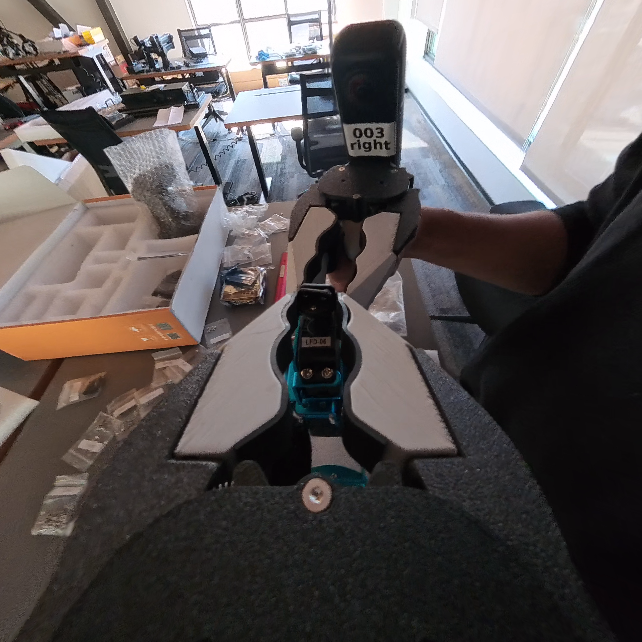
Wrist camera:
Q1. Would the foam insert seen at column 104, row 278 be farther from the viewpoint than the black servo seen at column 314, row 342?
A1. Yes

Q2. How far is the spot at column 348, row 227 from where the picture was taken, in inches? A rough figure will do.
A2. Roughly 9 inches

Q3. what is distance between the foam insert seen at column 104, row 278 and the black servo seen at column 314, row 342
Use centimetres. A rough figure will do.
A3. Roughly 48 centimetres

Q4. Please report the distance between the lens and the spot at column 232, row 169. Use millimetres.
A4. Roughly 3176 millimetres

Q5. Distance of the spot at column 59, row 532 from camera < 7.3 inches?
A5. No

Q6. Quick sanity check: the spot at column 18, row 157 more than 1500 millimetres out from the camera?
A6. Yes

